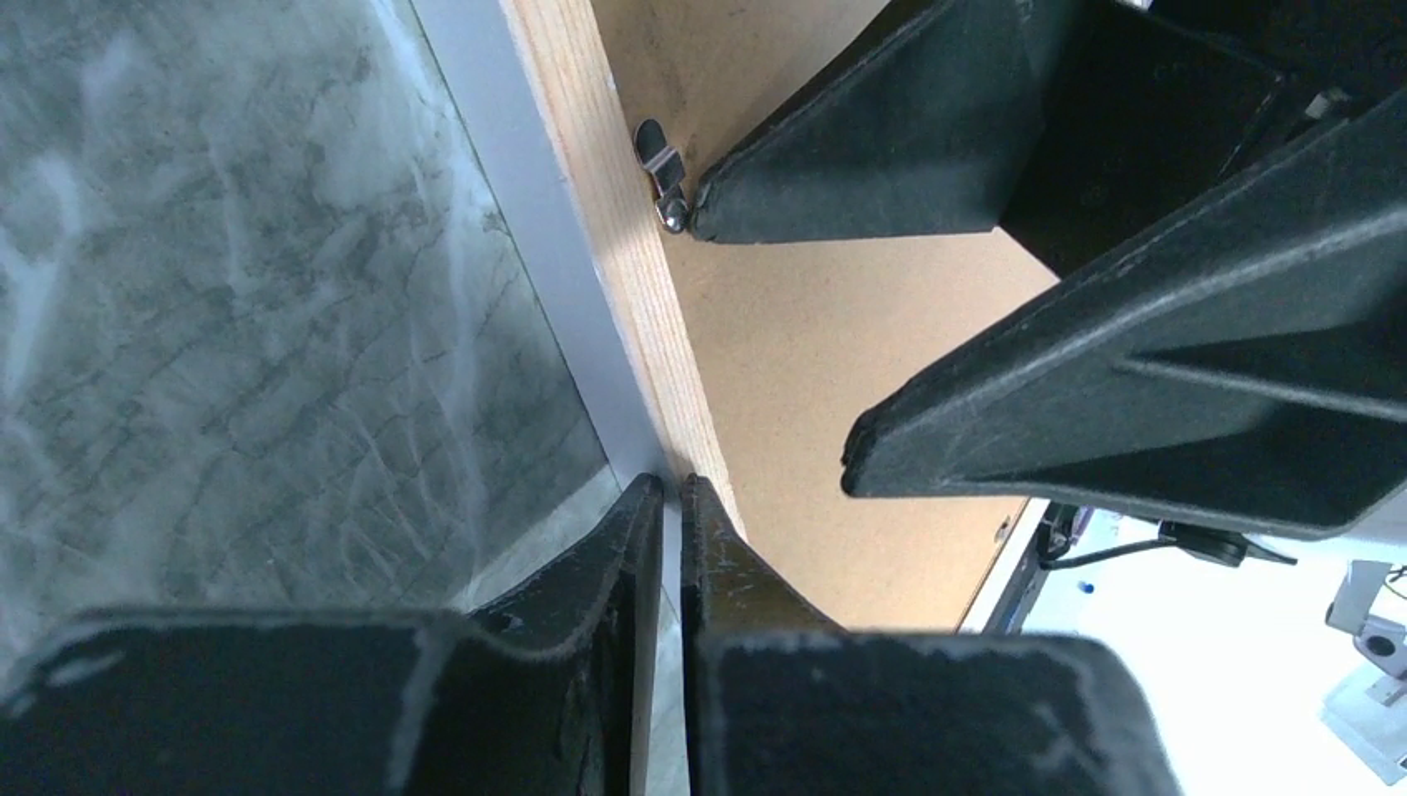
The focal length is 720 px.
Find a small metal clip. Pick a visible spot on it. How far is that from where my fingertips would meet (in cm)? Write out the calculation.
Where the fingertips would meet: pixel (672, 486), depth ~ 14.9 cm
Small metal clip: pixel (661, 161), depth ~ 12.8 cm
Ahead = object depth - fingertip depth = 12.8 - 14.9 = -2.1 cm
Right of the fingertips ~ -0.1 cm
Down from the fingertips ~ -6.1 cm
Straight-line distance = sqrt(ahead**2 + right**2 + down**2) = sqrt((-2.1)**2 + (-0.1)**2 + (-6.1)**2) = 6.5 cm
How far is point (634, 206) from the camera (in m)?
0.12
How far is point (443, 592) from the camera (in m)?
0.13
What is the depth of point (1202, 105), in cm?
12.4
